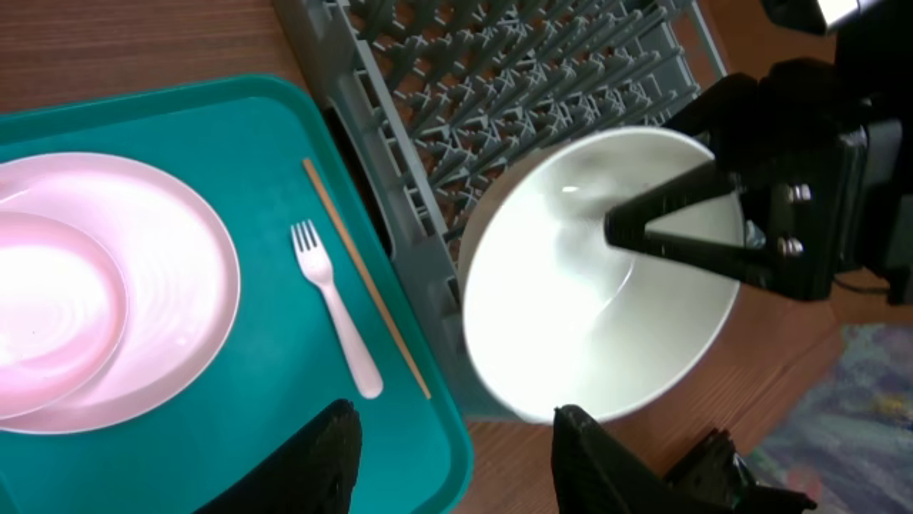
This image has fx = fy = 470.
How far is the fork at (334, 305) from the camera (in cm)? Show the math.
Actual span: about 16.0 cm
Edge pixels: (296, 224), (377, 394)
Apparent span = sqrt((377 - 296)^2 + (394 - 224)^2) = 188 px
Depth = focal length * actual span / apparent span = 470 * 16.0 / 188 = 40.0 cm
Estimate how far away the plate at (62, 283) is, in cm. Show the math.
Actual span: about 10.9 cm
Edge pixels: (64, 224), (64, 396)
Apparent span = 396 - 224 = 172 px
Depth = focal length * actual span / apparent span = 470 * 10.9 / 172 = 29.8 cm
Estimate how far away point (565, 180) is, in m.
0.194
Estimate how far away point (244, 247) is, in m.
0.374
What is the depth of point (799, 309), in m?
0.757
